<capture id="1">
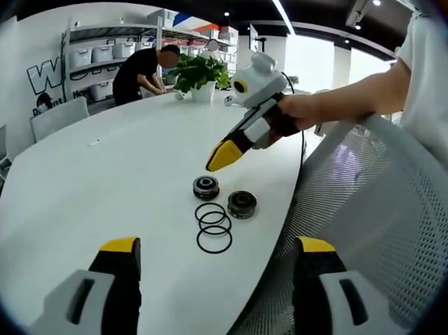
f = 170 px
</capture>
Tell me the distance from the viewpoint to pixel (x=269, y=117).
21.9 cm from the camera.

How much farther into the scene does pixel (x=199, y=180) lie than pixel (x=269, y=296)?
Close to 13.1 cm.

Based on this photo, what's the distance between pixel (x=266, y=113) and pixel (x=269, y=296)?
My estimate is 23.2 cm.

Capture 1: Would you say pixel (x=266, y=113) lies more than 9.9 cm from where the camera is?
Yes

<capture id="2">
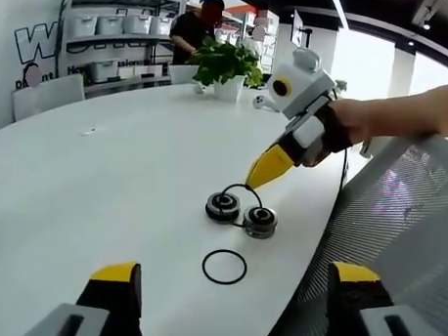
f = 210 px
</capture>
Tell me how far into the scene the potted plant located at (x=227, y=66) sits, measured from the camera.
Close to 83.9 cm.

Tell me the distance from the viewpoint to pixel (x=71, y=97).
87.3 cm.

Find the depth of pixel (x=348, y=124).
Its depth is about 22.6 cm.

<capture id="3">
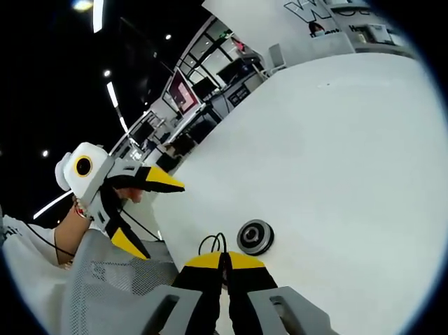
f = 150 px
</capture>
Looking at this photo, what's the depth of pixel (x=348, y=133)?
About 17.2 cm.

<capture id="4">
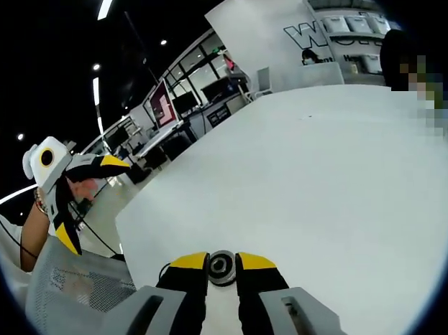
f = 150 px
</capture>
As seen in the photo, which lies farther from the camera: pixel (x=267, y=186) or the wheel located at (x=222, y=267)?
Looks like pixel (x=267, y=186).

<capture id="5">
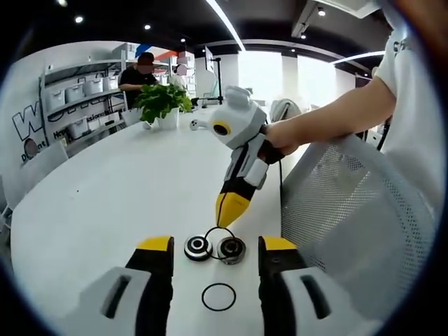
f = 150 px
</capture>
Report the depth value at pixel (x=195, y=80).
451.3 cm from the camera.

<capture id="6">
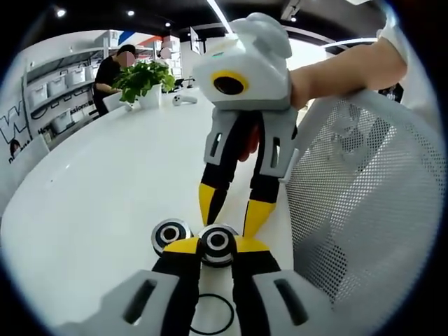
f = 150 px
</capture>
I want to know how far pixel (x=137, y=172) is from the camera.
Maybe 24.4 cm.

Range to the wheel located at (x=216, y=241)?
The camera is 12.6 cm from the wheel located at (x=216, y=241).

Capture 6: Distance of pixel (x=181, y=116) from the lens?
50.5 cm or so.

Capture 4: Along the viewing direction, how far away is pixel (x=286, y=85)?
Approximately 179.1 cm.

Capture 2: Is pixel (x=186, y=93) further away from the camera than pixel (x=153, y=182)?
Yes

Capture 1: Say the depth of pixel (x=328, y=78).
That's 396.4 cm.

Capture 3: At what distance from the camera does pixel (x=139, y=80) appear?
Pixel (x=139, y=80) sits about 263.5 cm away.

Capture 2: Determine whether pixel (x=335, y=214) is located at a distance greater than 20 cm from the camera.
Yes

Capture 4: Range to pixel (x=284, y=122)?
Roughly 44.5 cm from the viewpoint.

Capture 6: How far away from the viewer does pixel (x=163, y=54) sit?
281.3 cm or so.

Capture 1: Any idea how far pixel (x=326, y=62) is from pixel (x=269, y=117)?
I'd say 581.7 cm.

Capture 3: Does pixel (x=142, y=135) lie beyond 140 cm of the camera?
Yes

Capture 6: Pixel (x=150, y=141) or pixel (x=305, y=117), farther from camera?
The farther one is pixel (x=150, y=141).

